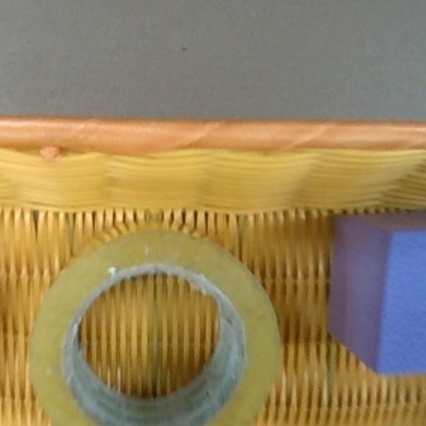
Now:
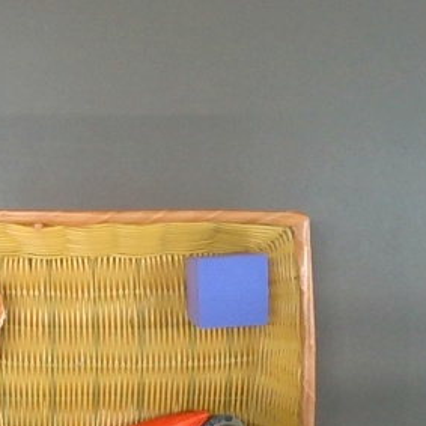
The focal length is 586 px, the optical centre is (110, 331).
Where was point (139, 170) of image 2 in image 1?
[254, 35]
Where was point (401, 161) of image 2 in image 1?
out of view
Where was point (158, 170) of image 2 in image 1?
[293, 36]
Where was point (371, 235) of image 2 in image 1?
out of view
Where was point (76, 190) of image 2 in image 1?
[125, 75]
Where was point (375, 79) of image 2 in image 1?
out of view
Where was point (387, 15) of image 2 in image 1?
out of view
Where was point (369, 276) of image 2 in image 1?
out of view
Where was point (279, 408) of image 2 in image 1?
out of view
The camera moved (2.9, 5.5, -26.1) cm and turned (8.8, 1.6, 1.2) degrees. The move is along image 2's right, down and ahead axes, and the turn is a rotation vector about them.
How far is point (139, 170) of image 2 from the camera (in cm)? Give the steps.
Same point in image 1: (254, 35)
Lens distortion: small
Corrected for the turn = (254, 35) rotated by (-8.8, -1.6, -1.2) degrees = (224, 139)
Disparity in x = 224 − 139 = 85 px
Pixels from centre = 224 − 110 = 114 px
Depth = (focal length × move right − pixels from centre × move ahead) ÷ disparity = (586 × 2.9 − 114 × (-26.1)) ÷ 85 = (1699.4 − (-2975.4)) ÷ 85 = 4674.8 ÷ 85 = 55.0 cm
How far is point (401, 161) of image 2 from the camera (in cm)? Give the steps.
Same point in image 1: out of view, so can't triangulate
Depth ≈ 55.5 cm
